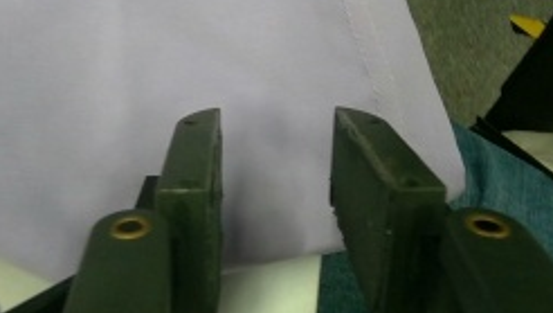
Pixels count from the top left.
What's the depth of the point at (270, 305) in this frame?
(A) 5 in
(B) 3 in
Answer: (A) 5 in
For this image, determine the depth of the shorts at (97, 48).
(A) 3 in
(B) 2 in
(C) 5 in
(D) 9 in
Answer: (C) 5 in
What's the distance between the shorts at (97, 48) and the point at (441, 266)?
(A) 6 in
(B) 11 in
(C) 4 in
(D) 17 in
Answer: (C) 4 in
